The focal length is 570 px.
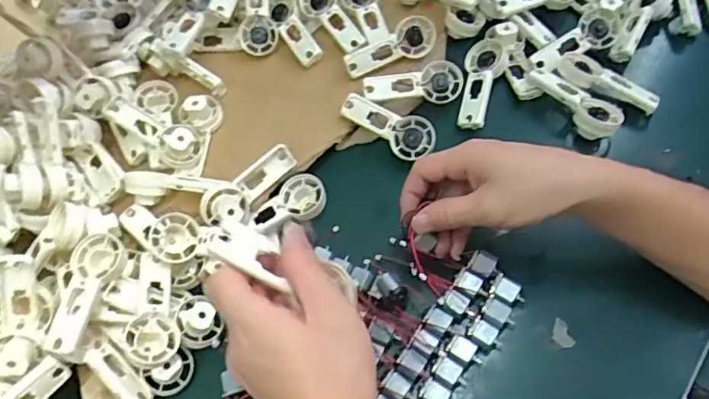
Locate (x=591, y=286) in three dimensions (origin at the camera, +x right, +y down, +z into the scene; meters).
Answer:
(0.195, 0.072, 0.468)

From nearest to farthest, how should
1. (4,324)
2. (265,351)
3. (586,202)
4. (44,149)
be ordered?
(265,351) → (586,202) → (4,324) → (44,149)

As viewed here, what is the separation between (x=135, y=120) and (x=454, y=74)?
299 millimetres

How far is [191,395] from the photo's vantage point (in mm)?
440

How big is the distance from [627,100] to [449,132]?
0.162 m

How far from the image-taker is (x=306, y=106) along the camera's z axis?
0.556 m

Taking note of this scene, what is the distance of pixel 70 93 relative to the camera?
20.88 inches

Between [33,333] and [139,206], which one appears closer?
[33,333]

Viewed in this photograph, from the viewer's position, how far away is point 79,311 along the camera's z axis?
42.0cm

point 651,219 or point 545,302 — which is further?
point 545,302

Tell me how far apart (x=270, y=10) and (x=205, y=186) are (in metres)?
0.213

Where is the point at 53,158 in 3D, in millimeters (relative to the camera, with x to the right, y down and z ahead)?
(-253, -34, 479)

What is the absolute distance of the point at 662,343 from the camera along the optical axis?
430 millimetres

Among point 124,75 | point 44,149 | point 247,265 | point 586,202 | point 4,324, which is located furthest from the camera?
point 124,75

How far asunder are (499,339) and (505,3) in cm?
33.3

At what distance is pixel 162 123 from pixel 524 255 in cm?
34.3

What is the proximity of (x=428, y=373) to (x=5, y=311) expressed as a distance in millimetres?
316

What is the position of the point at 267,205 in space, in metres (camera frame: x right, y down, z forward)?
(-0.077, 0.005, 0.501)

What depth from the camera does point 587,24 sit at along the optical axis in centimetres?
55.2

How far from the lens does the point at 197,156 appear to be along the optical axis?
1.682ft

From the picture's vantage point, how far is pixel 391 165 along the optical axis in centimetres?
52.7

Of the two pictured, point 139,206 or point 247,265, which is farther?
point 139,206

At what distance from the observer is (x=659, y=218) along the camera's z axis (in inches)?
15.28
